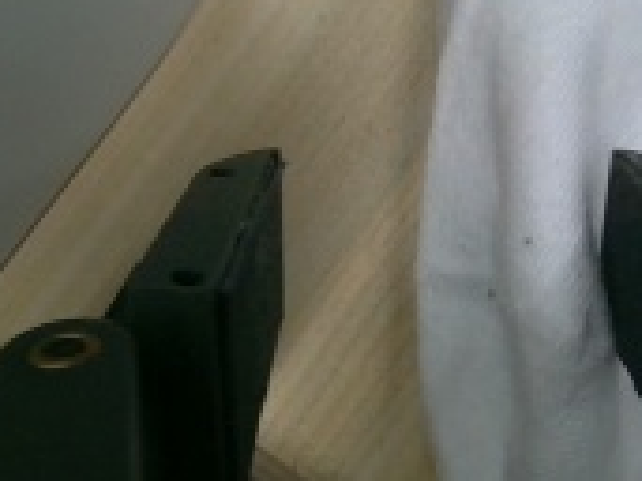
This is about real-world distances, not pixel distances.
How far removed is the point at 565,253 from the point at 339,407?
4.2 centimetres

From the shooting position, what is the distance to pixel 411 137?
129mm

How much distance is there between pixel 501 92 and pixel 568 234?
22mm

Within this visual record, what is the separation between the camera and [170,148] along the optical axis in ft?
0.435

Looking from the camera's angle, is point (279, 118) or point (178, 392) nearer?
point (178, 392)

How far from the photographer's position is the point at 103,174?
0.133 m

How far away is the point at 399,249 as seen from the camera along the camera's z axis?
12.7cm

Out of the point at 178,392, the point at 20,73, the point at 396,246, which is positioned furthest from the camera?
the point at 396,246

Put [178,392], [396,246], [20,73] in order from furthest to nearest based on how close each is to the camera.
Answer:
[396,246], [20,73], [178,392]

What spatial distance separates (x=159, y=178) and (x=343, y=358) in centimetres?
4.1

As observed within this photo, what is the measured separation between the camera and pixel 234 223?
86 millimetres

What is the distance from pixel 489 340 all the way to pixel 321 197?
0.034 meters

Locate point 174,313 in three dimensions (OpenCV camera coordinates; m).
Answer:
(-0.013, 0.006, 0.074)

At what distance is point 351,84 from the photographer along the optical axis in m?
0.131

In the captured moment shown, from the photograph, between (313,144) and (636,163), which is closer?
(636,163)

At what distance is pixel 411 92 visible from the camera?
0.428 feet

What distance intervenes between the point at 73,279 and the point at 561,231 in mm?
75

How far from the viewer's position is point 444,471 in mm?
121

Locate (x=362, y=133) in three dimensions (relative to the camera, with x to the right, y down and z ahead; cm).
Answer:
(0.7, -1.7, 13.0)

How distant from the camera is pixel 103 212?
0.132m

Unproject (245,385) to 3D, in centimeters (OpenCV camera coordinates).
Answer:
(-0.7, 1.4, 8.1)

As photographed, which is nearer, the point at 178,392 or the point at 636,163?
the point at 178,392

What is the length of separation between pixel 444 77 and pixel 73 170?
0.193 feet
